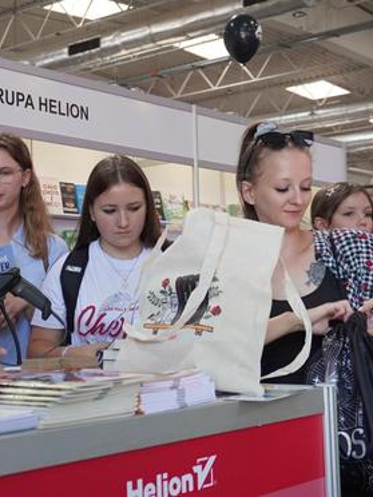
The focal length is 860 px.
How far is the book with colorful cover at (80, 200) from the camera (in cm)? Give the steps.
Opposite edges: (80, 183), (80, 213)
True size: about 20.0 cm
Size in pixels = 213 - 183 = 30 px
Depth = focal length * true size / size in pixels = 860 * 20.0 / 30 = 573.3 cm
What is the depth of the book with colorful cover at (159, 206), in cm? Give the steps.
Opposite edges: (156, 190), (163, 221)
True size: about 22.7 cm
Size in pixels = sqrt((163 - 156)^2 + (221 - 190)^2) = 32 px
Depth = focal length * true size / size in pixels = 860 * 22.7 / 32 = 610.1 cm
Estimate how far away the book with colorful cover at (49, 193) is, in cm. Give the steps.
Opposite edges: (48, 177), (54, 213)
True size: about 23.4 cm
Size in pixels = sqrt((54 - 48)^2 + (213 - 177)^2) = 36 px
Depth = focal length * true size / size in pixels = 860 * 23.4 / 36 = 559.0 cm
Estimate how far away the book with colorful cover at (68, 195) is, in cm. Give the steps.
Opposite edges: (68, 182), (71, 213)
True size: about 20.7 cm
Size in pixels = sqrt((71 - 68)^2 + (213 - 182)^2) = 31 px
Depth = focal length * true size / size in pixels = 860 * 20.7 / 31 = 574.3 cm
